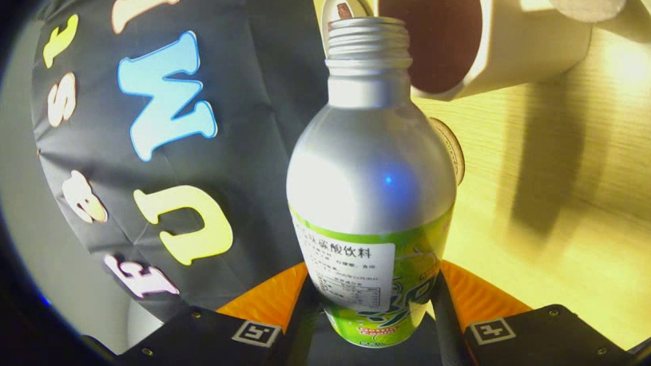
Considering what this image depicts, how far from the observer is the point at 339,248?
8.6 centimetres

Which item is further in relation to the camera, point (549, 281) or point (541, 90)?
point (549, 281)

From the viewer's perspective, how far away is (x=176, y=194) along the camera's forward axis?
0.731 meters

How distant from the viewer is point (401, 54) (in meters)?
0.070

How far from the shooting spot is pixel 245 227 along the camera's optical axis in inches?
31.40

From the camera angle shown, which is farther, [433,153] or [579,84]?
[579,84]

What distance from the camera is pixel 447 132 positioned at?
27.6 centimetres

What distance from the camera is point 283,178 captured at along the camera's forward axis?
76.3 centimetres

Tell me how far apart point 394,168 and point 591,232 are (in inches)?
8.60

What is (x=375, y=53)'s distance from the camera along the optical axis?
0.223 ft

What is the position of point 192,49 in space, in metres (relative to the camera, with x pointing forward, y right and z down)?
(0.599, -0.415, -0.424)

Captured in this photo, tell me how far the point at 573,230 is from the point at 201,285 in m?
1.070

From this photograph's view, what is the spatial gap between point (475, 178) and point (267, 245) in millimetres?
711

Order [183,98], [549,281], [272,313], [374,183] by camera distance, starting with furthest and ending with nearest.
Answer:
[183,98], [549,281], [272,313], [374,183]

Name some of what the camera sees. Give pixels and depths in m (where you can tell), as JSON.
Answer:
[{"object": "cup", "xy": [489, 21]}, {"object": "bottle", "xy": [371, 181], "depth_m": 0.073}]

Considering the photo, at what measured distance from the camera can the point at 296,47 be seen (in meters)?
0.640

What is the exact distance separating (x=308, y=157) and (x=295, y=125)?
2.173 ft

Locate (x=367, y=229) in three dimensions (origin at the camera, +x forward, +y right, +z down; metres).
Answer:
(0.077, 0.012, 0.016)
